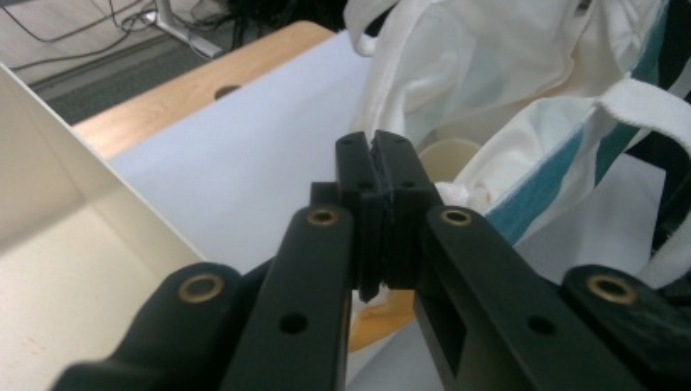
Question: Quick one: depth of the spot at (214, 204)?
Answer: It's about 356 millimetres away.

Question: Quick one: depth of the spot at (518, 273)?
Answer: It's about 63 millimetres away.

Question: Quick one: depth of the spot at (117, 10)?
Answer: It's about 1777 millimetres away.

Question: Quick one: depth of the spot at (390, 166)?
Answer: It's about 99 millimetres away.

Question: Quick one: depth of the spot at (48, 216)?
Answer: It's about 319 millimetres away.

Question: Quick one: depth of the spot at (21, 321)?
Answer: It's about 265 millimetres away.

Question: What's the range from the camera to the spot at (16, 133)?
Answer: 272 millimetres, roughly.

